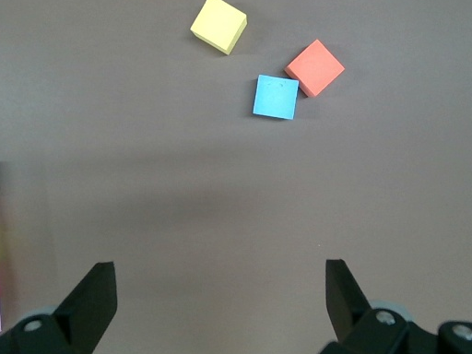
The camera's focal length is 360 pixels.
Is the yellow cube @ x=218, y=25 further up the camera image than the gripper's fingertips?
yes
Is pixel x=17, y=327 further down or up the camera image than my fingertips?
down
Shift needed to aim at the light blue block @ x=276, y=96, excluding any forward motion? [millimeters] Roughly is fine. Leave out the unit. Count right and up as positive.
[61, 77]
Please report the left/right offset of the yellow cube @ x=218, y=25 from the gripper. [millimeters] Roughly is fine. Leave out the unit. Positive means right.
-23
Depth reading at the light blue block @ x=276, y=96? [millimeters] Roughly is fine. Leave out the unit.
532
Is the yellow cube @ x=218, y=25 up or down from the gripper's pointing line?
up
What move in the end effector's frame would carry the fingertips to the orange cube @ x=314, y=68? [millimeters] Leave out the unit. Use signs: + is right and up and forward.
[118, 118, 377]
